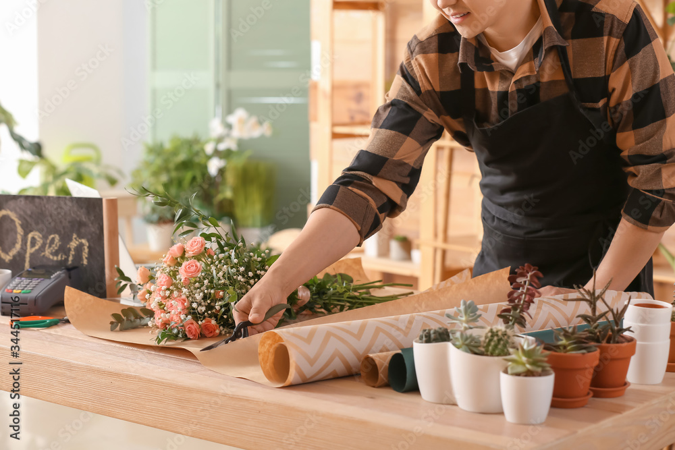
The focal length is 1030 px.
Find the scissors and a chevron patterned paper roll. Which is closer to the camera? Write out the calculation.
Scissors: pixel (39, 322), depth ~ 187.6 cm
Chevron patterned paper roll: pixel (382, 336), depth ~ 155.3 cm
Compare the depths: 155.3 < 187.6
Closer to the camera: chevron patterned paper roll
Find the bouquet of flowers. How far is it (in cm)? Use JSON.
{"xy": [224, 280], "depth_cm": 181.4}
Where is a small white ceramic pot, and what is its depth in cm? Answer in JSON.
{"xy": [476, 380], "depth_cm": 139.1}
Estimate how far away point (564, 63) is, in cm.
192.1
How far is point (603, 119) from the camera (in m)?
1.96
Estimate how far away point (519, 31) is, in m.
1.94
